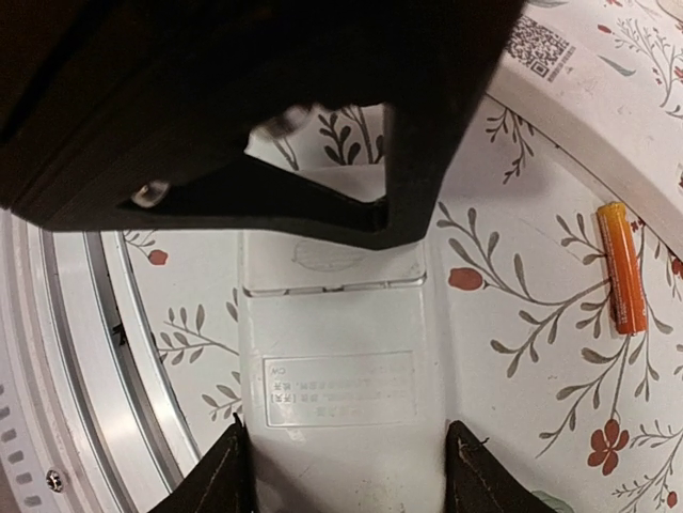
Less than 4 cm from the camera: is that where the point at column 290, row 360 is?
no
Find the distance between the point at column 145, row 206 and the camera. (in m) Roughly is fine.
0.05 m
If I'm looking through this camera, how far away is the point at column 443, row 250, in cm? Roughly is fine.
11 cm
